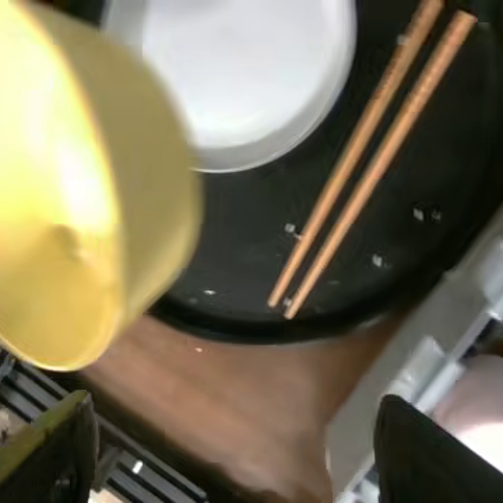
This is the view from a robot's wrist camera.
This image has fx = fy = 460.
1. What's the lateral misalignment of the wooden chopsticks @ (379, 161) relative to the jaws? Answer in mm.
right: 106 mm
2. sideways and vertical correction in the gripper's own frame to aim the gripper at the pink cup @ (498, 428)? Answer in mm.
right: 136 mm, down: 105 mm
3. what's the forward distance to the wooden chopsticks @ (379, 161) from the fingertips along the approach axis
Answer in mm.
249 mm
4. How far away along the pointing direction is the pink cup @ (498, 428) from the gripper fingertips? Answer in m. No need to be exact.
0.10 m
